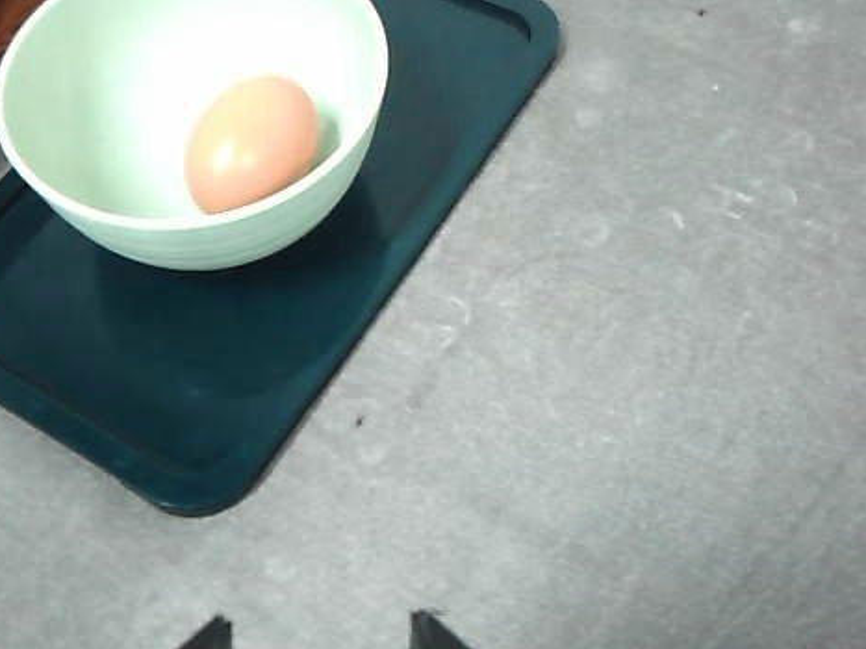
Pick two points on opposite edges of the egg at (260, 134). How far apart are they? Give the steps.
Real size ≈ 5.1 cm
Edge pixels: (186, 172), (314, 108)
Apparent size = √((314 − 186)² + (172 − 108)²) = 143 px
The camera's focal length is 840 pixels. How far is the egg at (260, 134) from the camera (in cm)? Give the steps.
Depth = focal length × real size / apparent size = 840 × 5.1 / 143 = 30.0 cm
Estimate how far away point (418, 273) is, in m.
0.319
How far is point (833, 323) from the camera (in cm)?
29.6
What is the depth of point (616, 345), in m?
0.299
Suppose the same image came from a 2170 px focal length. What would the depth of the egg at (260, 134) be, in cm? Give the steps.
Depth = focal length × real size / apparent size = 2170 × 5.1 / 143 = 77.4 cm
